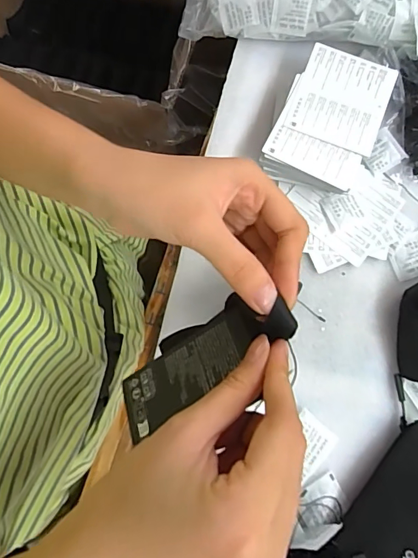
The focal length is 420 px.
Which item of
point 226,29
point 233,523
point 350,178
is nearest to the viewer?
point 233,523

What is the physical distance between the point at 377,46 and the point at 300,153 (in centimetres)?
15.8

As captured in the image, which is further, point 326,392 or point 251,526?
point 326,392

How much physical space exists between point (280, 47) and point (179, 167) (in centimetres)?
31.6

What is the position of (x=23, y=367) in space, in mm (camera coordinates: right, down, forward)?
(-109, 49, 268)

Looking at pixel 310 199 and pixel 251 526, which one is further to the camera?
pixel 310 199

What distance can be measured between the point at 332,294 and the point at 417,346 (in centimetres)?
9.0

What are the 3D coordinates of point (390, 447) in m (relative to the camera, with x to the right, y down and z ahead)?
(0.167, 0.148, 0.411)

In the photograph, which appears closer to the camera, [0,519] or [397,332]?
[0,519]

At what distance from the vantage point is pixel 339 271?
1.385 ft

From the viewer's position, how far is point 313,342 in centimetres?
41.8

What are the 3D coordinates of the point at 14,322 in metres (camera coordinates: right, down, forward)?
(-0.106, 0.021, 0.242)

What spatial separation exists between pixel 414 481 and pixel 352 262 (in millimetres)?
193

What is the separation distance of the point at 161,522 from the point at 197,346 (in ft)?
0.30

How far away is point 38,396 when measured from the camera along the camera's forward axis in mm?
292

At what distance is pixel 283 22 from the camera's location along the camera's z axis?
1.359 ft

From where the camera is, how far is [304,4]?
0.40 metres

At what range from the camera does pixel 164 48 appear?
1.25 m

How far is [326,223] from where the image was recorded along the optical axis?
0.42 meters

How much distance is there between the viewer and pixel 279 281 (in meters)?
0.22

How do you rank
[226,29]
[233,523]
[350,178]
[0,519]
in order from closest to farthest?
1. [233,523]
2. [0,519]
3. [350,178]
4. [226,29]

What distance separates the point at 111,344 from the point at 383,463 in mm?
265

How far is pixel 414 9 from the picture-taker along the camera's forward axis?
0.39 m
